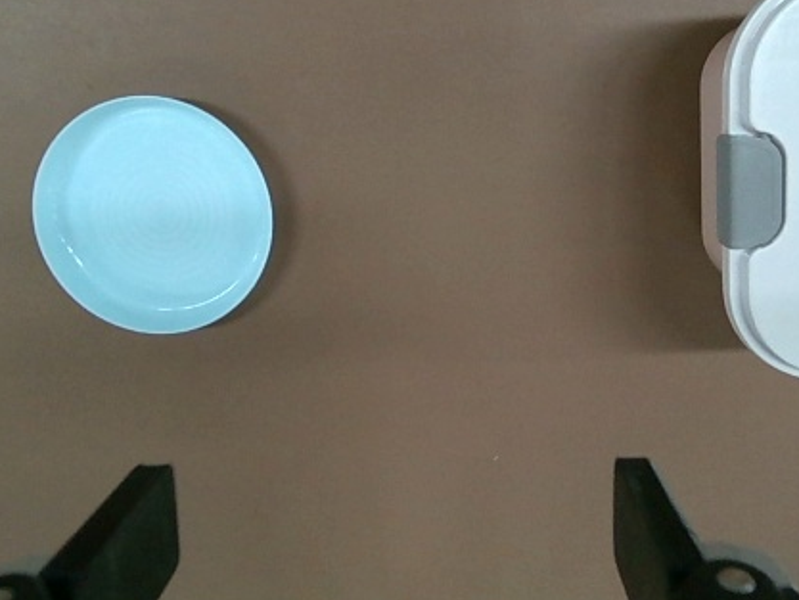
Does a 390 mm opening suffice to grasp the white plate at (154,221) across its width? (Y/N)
Y.

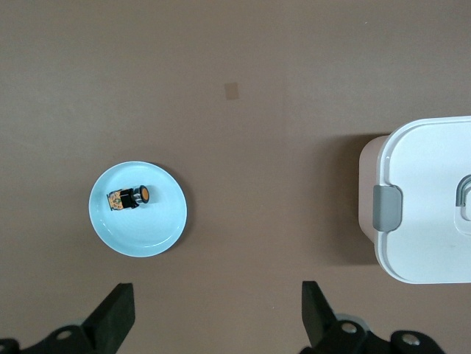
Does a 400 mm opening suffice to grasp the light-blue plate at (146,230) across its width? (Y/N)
Y.

